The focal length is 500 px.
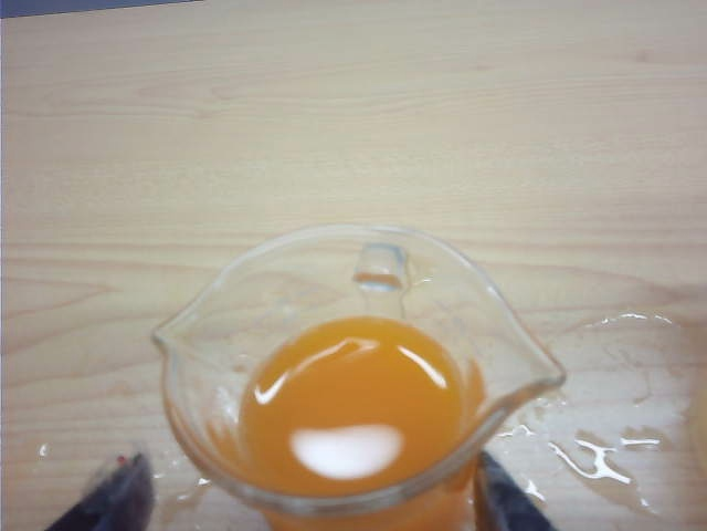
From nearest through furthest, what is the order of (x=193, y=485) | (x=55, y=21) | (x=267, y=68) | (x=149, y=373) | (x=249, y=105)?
1. (x=193, y=485)
2. (x=149, y=373)
3. (x=249, y=105)
4. (x=267, y=68)
5. (x=55, y=21)

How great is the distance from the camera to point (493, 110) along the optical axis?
0.265 meters

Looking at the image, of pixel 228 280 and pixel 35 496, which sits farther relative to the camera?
pixel 228 280

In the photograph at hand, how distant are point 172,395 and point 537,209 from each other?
151mm

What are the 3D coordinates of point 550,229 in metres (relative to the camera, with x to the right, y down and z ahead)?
(0.073, -0.013, 0.193)

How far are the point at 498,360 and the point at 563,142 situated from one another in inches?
5.30

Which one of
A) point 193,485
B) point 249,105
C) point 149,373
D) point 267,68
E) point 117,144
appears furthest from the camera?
point 267,68

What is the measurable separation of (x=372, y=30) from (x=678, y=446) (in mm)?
329

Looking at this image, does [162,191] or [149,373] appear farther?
[162,191]

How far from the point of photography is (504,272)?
179 millimetres

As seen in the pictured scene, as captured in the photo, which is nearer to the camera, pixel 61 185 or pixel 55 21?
pixel 61 185

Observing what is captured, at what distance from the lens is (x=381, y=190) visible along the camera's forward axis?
0.222m

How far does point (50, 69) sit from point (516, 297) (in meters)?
0.373

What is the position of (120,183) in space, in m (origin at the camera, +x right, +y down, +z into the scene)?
(-0.116, -0.039, 0.245)

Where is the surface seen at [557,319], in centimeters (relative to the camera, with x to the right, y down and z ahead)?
(6.4, 1.8, 16.2)

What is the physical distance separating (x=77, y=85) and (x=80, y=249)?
0.187 m

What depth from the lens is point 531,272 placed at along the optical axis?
0.584ft

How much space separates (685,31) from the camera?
31.8 centimetres

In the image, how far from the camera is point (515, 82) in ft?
0.938

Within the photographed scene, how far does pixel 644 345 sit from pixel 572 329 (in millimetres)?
20

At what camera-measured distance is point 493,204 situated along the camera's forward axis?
0.682 ft

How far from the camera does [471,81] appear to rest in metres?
0.292

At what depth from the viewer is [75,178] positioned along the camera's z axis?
252 mm
